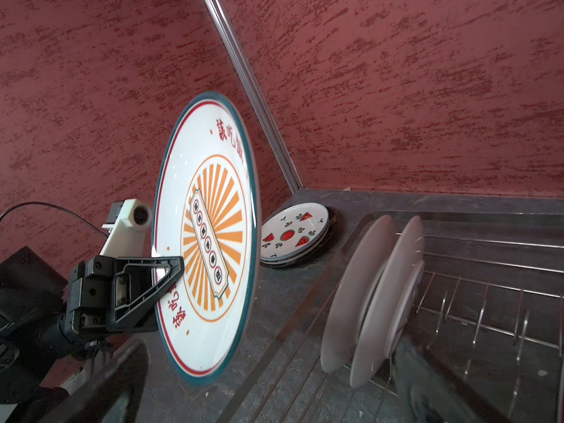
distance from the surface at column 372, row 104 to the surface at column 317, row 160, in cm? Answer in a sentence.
From the surface at column 372, row 104 to the surface at column 317, row 160 it is 26.5 cm.

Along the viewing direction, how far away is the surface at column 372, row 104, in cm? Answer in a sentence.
The camera's distance to the surface at column 372, row 104 comes out to 56.8 cm.

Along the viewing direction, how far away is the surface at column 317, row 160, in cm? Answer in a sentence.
From the viewpoint of this photo, the surface at column 317, row 160 is 80.9 cm away.

